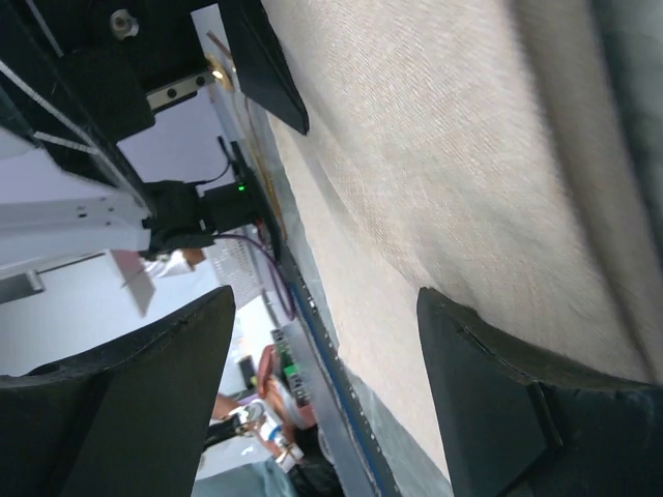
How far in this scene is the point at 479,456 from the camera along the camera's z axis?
8.6 centimetres

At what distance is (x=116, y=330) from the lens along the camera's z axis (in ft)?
9.467

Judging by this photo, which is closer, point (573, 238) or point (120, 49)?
point (573, 238)

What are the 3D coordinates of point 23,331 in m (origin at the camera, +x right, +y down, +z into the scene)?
(-2.196, 0.595, 2.798)

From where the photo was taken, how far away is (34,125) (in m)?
0.195

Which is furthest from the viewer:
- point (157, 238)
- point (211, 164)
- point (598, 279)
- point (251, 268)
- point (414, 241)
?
point (251, 268)

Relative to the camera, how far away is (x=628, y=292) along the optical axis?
74 mm

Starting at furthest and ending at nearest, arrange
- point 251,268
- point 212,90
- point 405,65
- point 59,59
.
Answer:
point 251,268 → point 212,90 → point 59,59 → point 405,65

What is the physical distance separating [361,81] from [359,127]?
0.019 meters

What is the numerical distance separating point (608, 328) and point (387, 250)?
0.321ft

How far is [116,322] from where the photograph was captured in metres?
2.898

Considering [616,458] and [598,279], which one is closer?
[616,458]

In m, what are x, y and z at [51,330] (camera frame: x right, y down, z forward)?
(-2.018, 0.592, 2.821)

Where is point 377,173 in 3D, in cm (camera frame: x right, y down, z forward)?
(1.5, -2.8, 15.7)

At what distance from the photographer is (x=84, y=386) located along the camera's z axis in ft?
0.211

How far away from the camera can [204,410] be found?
0.118 m

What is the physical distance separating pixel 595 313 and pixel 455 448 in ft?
0.161

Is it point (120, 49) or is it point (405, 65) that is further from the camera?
point (120, 49)

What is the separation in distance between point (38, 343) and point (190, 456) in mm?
3433

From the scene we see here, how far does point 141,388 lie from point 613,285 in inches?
3.73

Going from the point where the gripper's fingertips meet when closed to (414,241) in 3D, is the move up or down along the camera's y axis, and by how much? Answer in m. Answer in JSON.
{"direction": "up", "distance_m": 0.020}

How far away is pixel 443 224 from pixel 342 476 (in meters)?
0.718

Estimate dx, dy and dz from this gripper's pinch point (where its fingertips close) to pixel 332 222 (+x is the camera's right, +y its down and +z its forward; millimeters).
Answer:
(1, -33, 94)

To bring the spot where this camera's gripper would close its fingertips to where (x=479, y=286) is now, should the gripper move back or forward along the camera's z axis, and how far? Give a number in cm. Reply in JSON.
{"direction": "back", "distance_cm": 3.1}

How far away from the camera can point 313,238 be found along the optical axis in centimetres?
28.5

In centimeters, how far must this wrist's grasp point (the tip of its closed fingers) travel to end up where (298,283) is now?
30.8

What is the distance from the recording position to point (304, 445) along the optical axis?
41.71 inches
